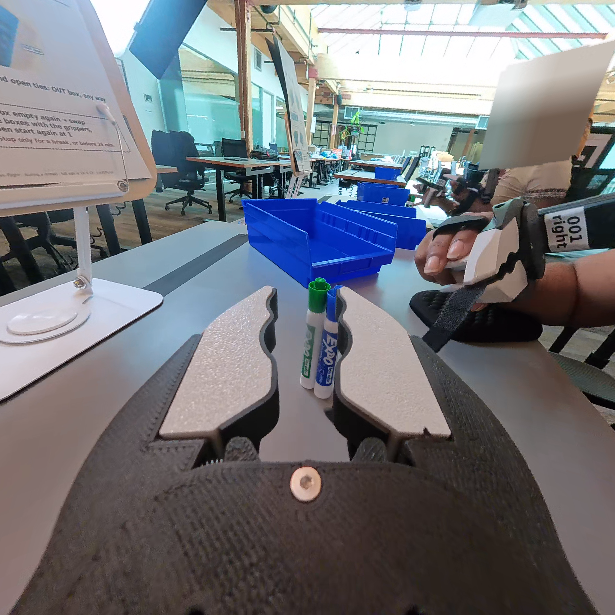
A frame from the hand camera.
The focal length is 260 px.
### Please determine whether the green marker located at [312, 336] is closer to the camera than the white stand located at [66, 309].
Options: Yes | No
Yes

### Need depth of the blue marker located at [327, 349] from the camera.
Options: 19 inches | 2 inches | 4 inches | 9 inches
9 inches

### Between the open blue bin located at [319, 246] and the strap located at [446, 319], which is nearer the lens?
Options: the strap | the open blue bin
the strap

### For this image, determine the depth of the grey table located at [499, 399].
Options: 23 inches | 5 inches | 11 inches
11 inches

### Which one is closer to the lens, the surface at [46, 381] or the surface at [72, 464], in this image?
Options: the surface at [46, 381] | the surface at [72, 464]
the surface at [72, 464]

